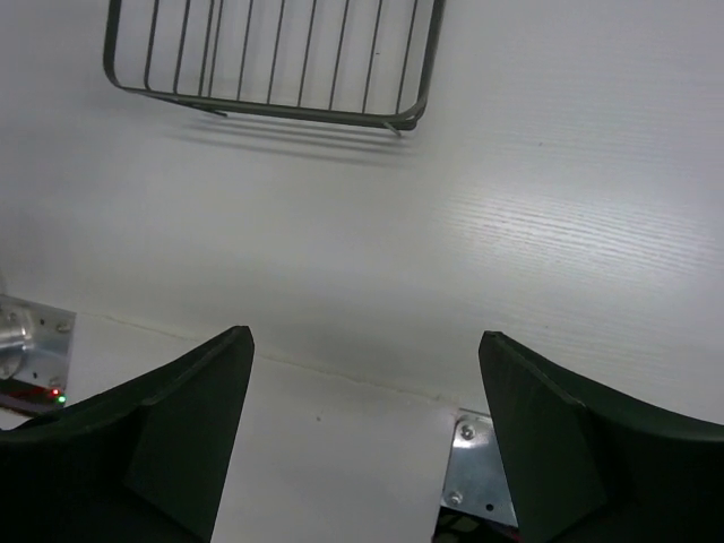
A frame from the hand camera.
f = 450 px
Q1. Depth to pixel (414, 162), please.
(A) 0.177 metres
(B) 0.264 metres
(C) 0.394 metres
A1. C

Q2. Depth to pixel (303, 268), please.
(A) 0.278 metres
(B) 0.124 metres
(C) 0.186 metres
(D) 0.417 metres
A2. D

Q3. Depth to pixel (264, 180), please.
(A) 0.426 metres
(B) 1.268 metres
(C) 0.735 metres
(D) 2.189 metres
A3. A

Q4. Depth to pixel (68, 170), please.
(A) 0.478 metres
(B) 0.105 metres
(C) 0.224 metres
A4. A

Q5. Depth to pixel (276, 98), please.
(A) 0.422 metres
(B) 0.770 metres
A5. A

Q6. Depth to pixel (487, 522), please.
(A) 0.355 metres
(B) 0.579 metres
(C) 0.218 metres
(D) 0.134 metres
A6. A

